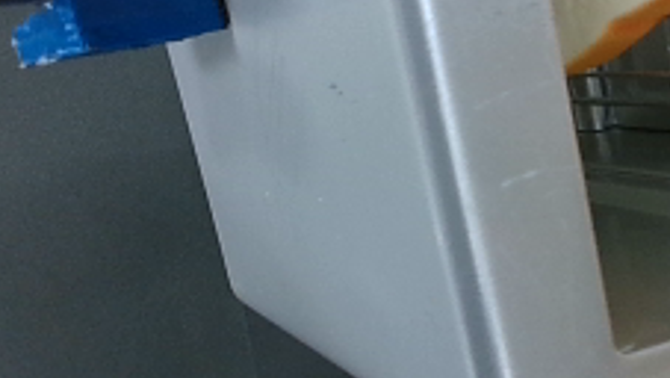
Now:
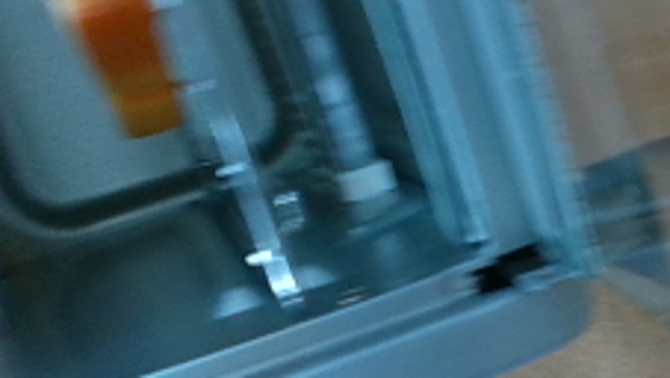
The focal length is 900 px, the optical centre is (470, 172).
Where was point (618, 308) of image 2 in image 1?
out of view
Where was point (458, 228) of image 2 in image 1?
out of view
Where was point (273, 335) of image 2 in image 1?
out of view
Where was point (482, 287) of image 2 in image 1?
out of view
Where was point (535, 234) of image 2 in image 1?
out of view
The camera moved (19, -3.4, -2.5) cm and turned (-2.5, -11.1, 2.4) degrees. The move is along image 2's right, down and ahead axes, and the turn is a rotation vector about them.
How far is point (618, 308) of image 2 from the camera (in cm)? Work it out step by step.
Same point in image 1: out of view, so can't triangulate
Estimated depth ≈ 37.3 cm
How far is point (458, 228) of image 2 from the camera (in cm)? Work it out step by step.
Same point in image 1: out of view, so can't triangulate
Estimated depth ≈ 22.0 cm
